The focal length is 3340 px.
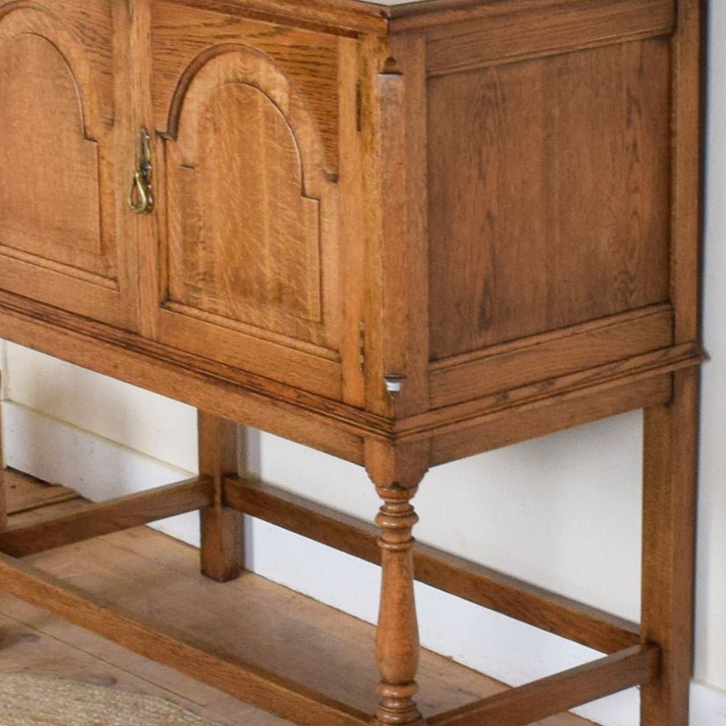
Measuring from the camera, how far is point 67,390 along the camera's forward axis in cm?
664

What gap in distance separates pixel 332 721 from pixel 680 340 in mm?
689

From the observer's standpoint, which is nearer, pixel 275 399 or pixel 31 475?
pixel 275 399

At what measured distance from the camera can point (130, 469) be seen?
6.40 m

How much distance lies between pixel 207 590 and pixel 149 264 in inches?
56.7

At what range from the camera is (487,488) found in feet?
17.0

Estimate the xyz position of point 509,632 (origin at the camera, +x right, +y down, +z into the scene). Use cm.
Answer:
(23, 42, 520)

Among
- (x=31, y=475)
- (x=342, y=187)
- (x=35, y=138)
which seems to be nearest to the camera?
(x=342, y=187)

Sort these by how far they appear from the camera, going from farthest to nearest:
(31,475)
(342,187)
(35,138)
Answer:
(31,475), (35,138), (342,187)

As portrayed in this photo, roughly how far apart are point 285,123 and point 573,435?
100cm

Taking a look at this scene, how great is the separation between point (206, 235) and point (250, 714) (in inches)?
38.9

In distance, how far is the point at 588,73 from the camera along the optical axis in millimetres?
4132

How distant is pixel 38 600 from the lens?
517cm

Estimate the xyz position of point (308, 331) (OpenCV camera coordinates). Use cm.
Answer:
(-7, -4, 417)

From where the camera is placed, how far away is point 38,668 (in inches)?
210

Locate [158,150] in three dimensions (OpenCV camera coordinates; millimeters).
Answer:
(-270, -280, 4403)

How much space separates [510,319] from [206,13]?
0.55 m

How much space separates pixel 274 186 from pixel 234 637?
1522mm

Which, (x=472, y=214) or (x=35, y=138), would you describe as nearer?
(x=472, y=214)

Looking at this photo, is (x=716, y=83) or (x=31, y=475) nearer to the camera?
(x=716, y=83)

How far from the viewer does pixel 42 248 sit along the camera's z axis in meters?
4.85

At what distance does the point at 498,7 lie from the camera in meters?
3.89

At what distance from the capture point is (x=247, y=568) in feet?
19.6
